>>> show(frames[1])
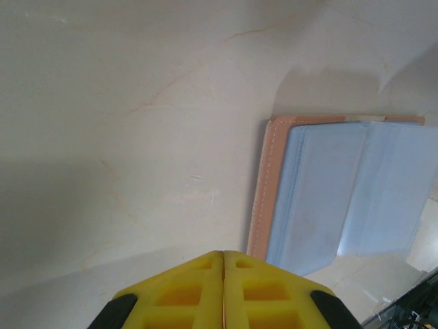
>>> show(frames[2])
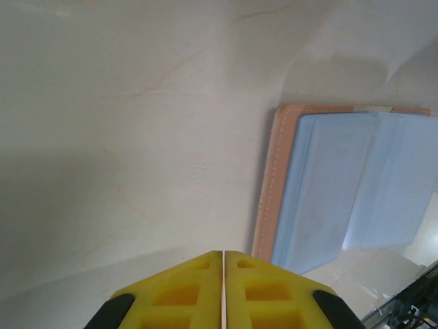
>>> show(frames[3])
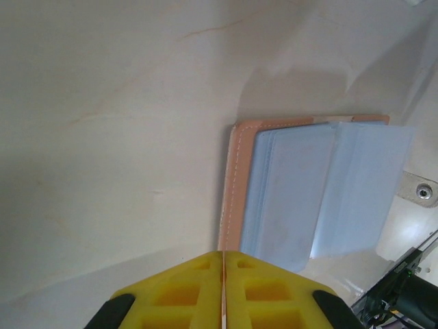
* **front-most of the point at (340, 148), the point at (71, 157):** The point at (71, 157).
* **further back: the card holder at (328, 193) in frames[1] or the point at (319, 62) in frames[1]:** The card holder at (328, 193) in frames[1].
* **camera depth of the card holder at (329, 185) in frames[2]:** 145 millimetres.
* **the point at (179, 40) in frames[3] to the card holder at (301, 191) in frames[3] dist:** 99 millimetres.
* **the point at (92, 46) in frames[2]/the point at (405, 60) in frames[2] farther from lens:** The point at (405, 60) in frames[2].
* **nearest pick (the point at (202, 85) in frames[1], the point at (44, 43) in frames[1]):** The point at (44, 43) in frames[1].
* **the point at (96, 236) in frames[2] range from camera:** 92 millimetres.
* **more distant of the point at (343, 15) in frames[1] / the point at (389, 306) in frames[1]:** The point at (389, 306) in frames[1].
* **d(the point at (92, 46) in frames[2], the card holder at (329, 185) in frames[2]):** 126 millimetres.
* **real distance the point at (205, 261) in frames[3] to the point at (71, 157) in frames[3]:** 51 millimetres.
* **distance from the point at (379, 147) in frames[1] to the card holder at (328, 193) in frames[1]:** 49 millimetres.
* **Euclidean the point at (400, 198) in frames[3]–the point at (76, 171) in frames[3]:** 341 millimetres.
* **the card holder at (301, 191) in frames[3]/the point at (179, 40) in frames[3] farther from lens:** The card holder at (301, 191) in frames[3].
